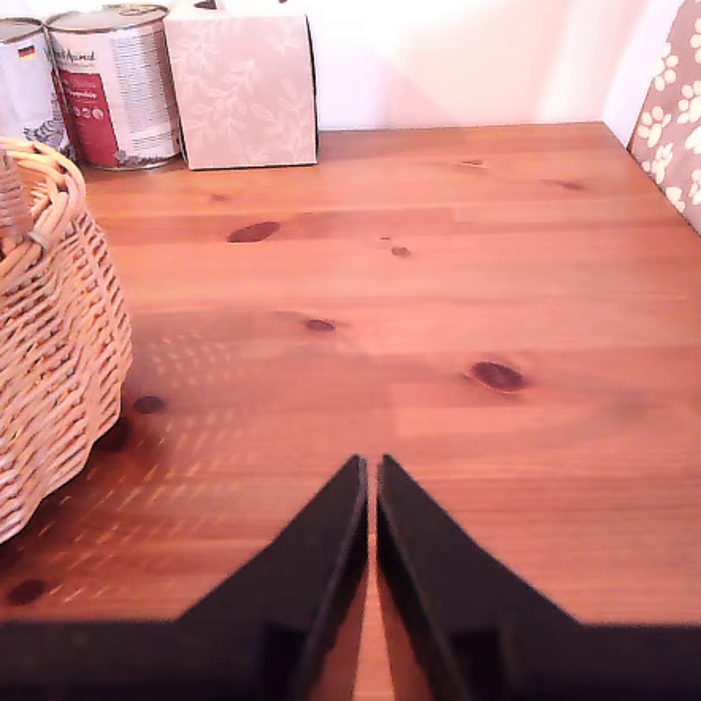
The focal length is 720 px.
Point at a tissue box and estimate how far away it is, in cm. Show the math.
Location: (241, 61)
Edge pixels: (237, 5), (245, 165)
Apparent size = √((245 − 237)² + (165 − 5)²) = 160 px
Actual size ≈ 12.5 cm
Depth = focal length × actual size ÷ apparent size = 720 × 12.5 ÷ 160 = 56.2 cm
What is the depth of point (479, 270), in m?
0.46
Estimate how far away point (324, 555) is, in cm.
9.3
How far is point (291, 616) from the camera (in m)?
0.08
